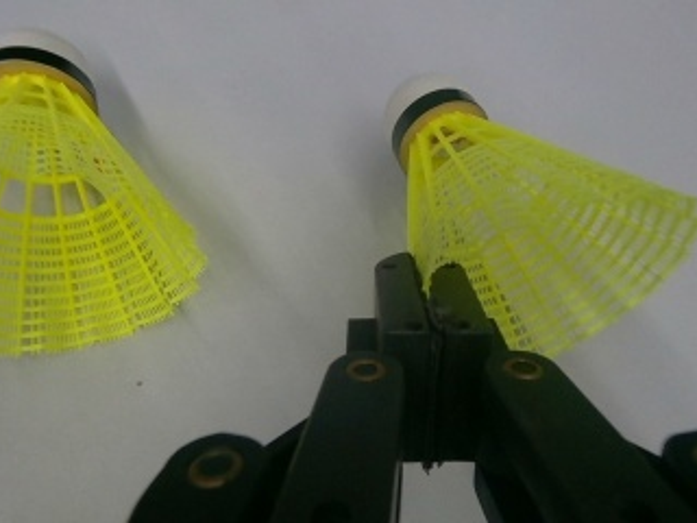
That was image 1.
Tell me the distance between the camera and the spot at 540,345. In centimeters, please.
12.7
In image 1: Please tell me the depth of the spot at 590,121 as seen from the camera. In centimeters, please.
16.5
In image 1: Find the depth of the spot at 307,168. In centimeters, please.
14.8
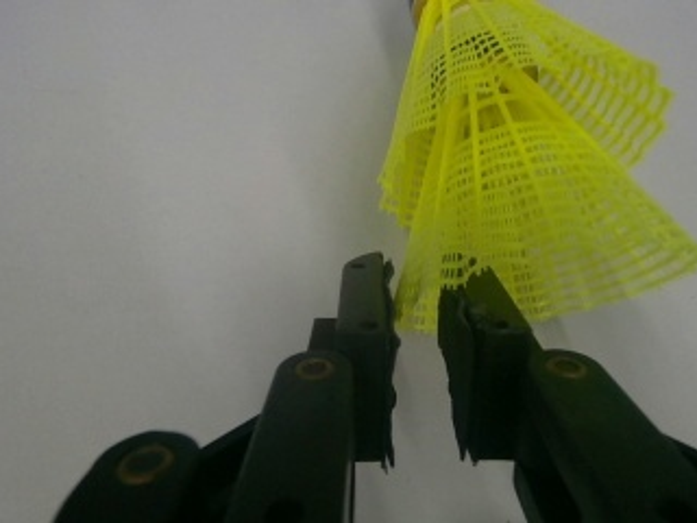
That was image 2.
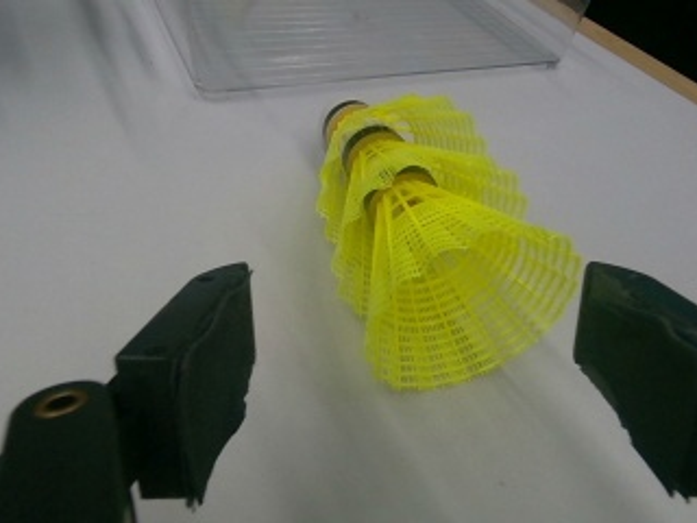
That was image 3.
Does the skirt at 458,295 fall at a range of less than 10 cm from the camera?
No.
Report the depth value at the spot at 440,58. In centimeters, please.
28.6
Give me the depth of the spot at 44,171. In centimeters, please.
19.2
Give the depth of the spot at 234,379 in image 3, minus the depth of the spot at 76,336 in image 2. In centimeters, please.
-4.5
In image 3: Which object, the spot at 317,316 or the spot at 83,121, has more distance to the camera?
spot at 83,121
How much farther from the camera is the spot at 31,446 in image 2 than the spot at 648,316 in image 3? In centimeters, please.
5.0
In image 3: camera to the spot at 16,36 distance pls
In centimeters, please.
25.5
